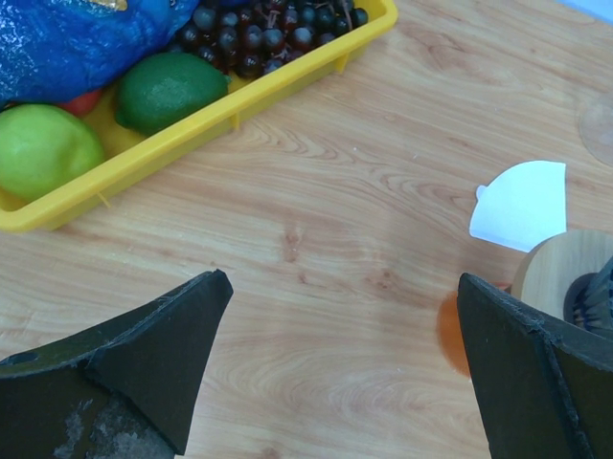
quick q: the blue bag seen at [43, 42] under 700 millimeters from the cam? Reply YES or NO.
YES.
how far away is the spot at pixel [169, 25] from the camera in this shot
331 millimeters.
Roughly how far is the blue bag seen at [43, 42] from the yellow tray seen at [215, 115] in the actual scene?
113 millimeters.
